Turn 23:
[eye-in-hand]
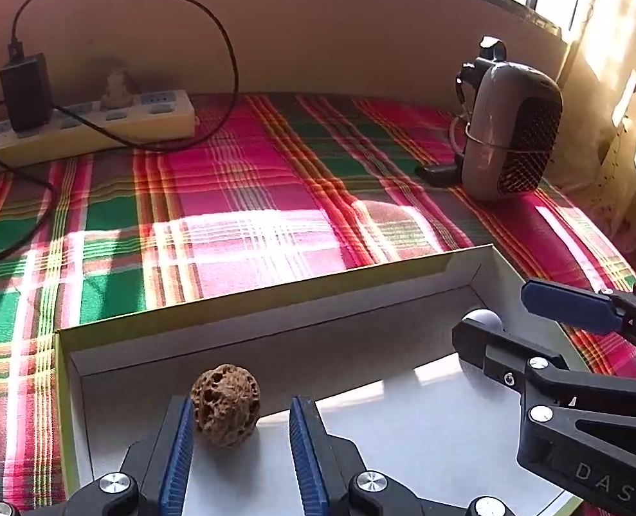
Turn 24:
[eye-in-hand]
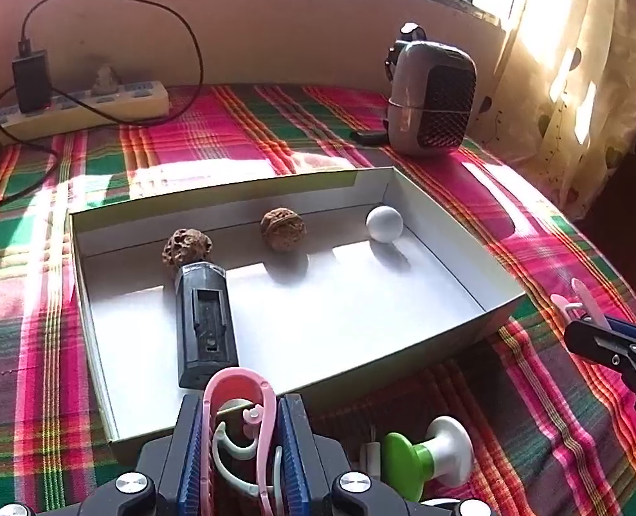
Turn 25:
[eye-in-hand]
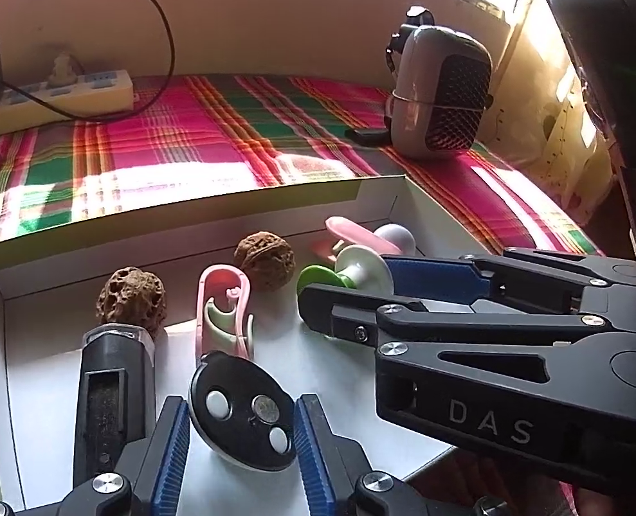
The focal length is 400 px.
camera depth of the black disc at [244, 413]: 11.5 centimeters
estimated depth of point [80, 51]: 36.1 centimeters
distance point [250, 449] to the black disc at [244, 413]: 1.2 centimeters
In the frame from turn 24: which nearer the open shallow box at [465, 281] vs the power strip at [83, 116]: The open shallow box
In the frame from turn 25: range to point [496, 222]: 32.4 centimeters
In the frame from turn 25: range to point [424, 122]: 33.7 centimeters
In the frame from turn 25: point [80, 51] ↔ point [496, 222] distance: 47.6 centimeters
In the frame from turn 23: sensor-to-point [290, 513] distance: 13.0 centimeters
